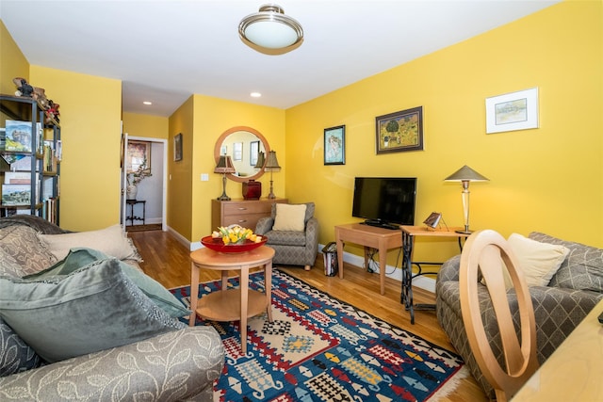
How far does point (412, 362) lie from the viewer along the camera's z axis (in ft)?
5.92

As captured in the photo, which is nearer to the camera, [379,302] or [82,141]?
[379,302]

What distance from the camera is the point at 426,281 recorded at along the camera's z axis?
3062 mm

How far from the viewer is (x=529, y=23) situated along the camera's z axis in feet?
7.53

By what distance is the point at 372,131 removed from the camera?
364cm

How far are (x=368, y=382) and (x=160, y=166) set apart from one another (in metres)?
7.49

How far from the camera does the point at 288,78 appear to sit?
374 centimetres

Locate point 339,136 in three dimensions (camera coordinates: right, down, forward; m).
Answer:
(0.55, -0.94, 4.11)

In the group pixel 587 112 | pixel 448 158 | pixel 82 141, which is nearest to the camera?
pixel 587 112

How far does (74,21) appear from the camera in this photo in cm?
246

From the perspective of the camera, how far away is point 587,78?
2.03 metres

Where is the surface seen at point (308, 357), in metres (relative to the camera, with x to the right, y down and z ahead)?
(0.05, 1.03, 1.87)

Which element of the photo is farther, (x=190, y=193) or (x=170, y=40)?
(x=190, y=193)

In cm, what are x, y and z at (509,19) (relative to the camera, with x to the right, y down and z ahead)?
(173, -151, 235)

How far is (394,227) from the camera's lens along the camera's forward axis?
319 cm

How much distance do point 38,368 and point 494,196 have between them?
10.0 feet

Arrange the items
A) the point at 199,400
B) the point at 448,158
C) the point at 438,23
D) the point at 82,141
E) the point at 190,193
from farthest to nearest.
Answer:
the point at 190,193
the point at 82,141
the point at 448,158
the point at 438,23
the point at 199,400

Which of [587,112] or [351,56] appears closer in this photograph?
[587,112]

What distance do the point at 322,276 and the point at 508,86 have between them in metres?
2.65

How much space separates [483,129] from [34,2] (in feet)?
12.7

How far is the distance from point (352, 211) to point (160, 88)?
332cm

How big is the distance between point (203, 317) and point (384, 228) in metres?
2.08

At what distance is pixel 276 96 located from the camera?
4.52 metres
